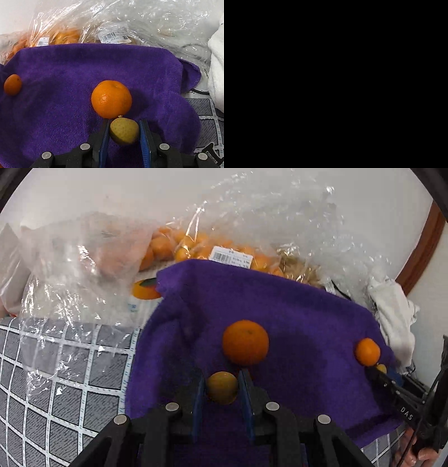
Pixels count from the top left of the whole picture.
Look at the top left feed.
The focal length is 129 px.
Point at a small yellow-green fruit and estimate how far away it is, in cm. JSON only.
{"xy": [124, 131], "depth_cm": 10.1}
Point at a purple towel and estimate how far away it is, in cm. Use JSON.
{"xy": [55, 94], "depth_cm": 16.9}
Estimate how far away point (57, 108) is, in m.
0.153
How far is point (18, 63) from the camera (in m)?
0.213
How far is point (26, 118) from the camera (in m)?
0.142
